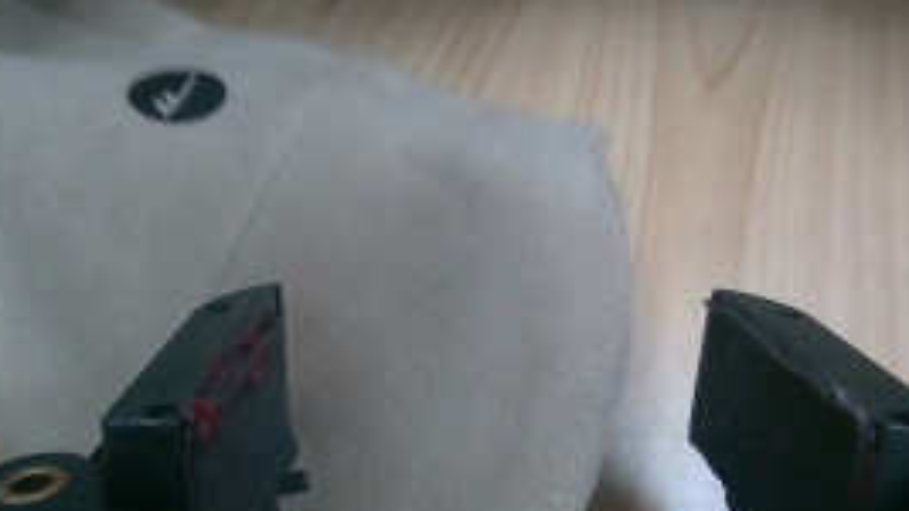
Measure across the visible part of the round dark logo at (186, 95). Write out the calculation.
Real size ~ 1.8 cm
Edges: (127, 95), (226, 95)
Apparent size = 226 - 127 = 99 px
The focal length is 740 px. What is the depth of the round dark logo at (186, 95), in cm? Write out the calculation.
Distance = focal length * real size / apparent size = 740 * 1.8 / 99 = 13.5 cm
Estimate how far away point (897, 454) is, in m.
0.07
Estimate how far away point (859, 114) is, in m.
0.16
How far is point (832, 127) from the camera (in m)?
0.16
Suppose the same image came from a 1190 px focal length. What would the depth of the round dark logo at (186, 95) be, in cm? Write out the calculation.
Distance = focal length * real size / apparent size = 1190 * 1.8 / 99 = 21.6 cm
